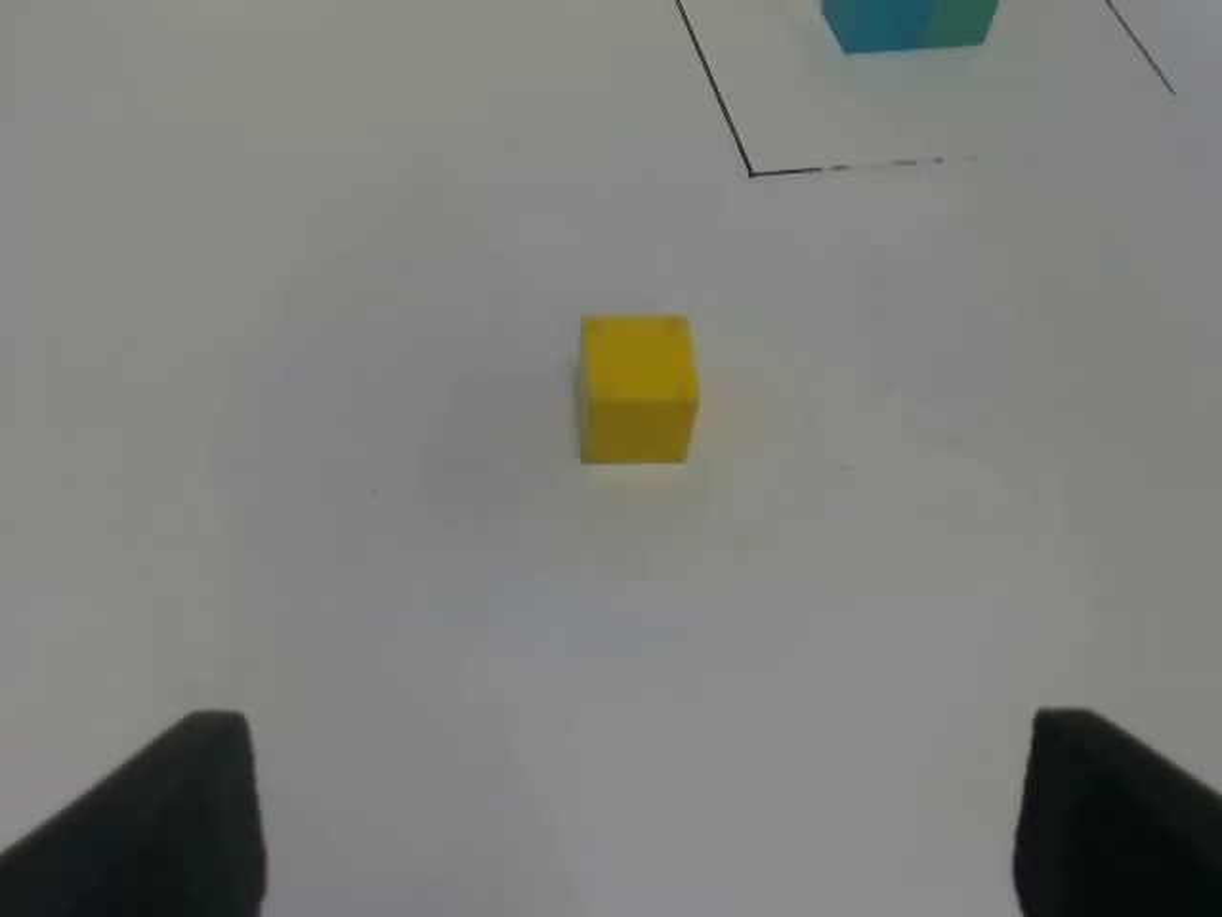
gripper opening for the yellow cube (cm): 4.2
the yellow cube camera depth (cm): 41.1
